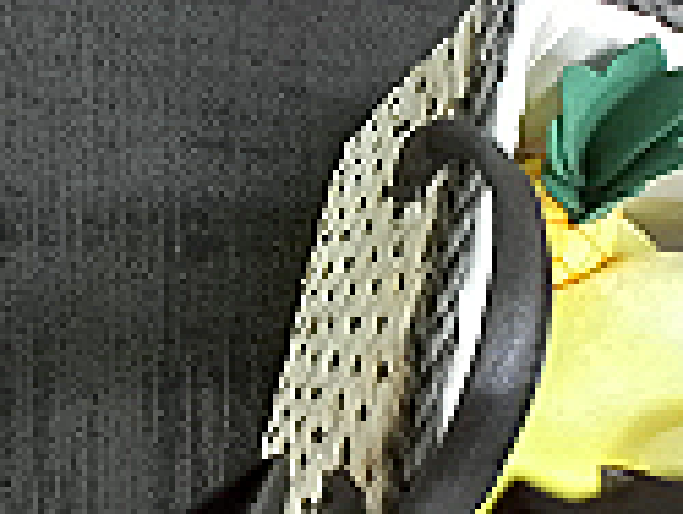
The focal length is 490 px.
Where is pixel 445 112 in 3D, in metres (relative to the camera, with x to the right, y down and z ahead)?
(0.039, -0.054, 0.184)

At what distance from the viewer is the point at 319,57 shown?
34.0 centimetres

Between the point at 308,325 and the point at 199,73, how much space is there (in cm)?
17.4

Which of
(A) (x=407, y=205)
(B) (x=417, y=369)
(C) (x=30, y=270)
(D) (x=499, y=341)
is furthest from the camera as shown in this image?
(C) (x=30, y=270)

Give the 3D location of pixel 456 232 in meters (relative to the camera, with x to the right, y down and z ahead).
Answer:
(0.035, -0.007, 0.149)

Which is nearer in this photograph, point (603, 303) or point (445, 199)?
point (445, 199)

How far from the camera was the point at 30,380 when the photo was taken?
257 mm

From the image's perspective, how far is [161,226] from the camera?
0.290 meters

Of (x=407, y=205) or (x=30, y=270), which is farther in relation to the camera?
(x=30, y=270)

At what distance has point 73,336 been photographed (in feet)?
0.875

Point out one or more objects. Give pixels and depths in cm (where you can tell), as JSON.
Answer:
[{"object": "dark loop handle", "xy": [516, 276], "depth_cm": 9.8}, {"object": "yellow pineapple toy", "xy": [663, 358], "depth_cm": 18.3}, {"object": "basket", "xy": [374, 303]}, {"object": "floor", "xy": [73, 248], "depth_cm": 27.4}]

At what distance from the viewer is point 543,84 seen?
0.202 metres

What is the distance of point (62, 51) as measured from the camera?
0.953 ft

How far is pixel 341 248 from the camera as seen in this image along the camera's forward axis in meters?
0.256

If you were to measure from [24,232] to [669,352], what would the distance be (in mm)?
314

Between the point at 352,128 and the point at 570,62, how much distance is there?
0.552ft

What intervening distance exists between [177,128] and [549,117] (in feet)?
0.694

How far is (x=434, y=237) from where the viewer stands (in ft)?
0.519
